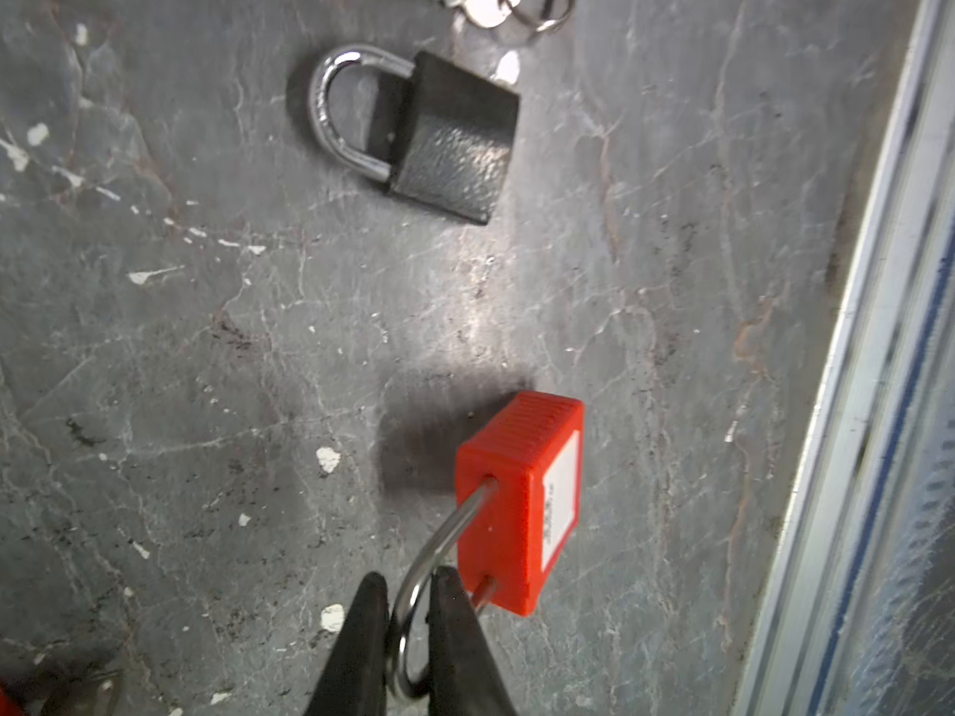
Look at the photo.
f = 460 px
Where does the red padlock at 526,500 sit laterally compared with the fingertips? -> right 0.029 metres
